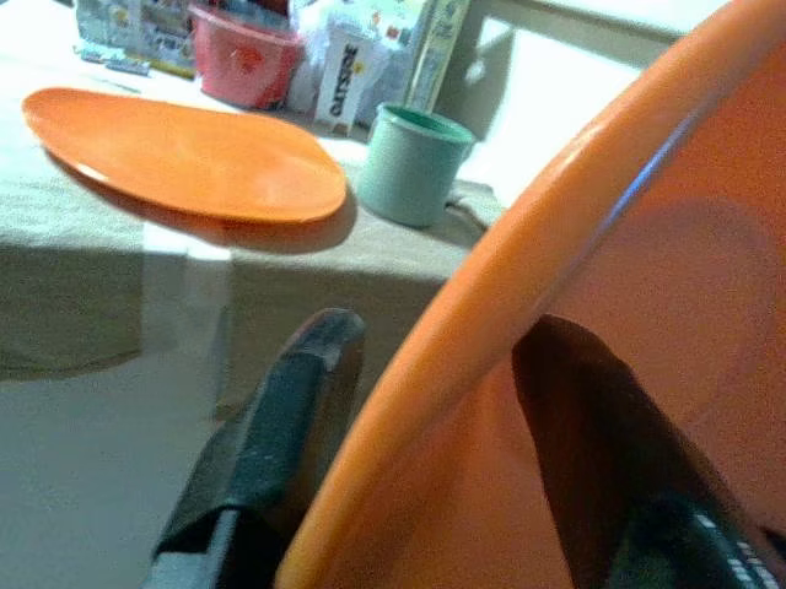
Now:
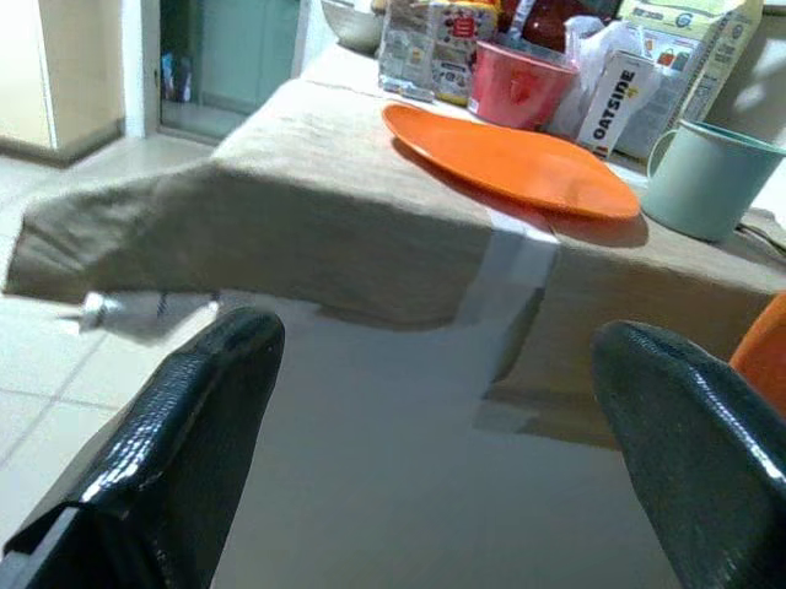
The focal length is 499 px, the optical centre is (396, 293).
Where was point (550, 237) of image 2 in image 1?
[223, 253]
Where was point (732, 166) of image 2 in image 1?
[423, 155]
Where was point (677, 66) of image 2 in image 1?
[403, 41]
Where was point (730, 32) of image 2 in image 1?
[444, 10]
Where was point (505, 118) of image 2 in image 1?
[233, 95]
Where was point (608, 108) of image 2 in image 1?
[339, 84]
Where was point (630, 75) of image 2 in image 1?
[354, 50]
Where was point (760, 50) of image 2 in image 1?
[479, 27]
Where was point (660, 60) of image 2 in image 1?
[388, 33]
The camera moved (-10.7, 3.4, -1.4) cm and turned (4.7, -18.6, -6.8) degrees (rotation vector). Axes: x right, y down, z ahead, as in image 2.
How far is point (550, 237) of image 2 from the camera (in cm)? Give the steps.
Same point in image 1: (223, 253)
Lens distortion: small
Corrected for the turn = (223, 253) rotated by (-4.7, 18.6, 6.8) degrees = (395, 286)
Shift in x = 395 − 550 = -155 px
Pixels from centre = 395 − 396 = -1 px
Depth = (focal length × move right − pixels from centre × move ahead) ÷ shift = (499 × (-10.7) − (-1) × (-1.4)) ÷ (-155) = (-5339.3 − 1.4) ÷ (-155) = -5340.7 ÷ (-155) = 34.5 cm
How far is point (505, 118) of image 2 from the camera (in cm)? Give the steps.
Same point in image 1: (233, 95)
Lens distortion: small
Corrected for the turn = (233, 95) rotated by (-4.7, 18.6, 6.8) degrees = (422, 141)
Shift in x = 422 − 505 = -83 px
Pixels from centre = 422 − 396 = 26 px
Depth = (focal length × move right − pixels from centre × move ahead) ÷ shift = (499 × (-10.7) − 26 × (-1.4)) ÷ (-83) = (-5339.3 − (-36.4)) ÷ (-83) = -5302.9 ÷ (-83) = 63.9 cm
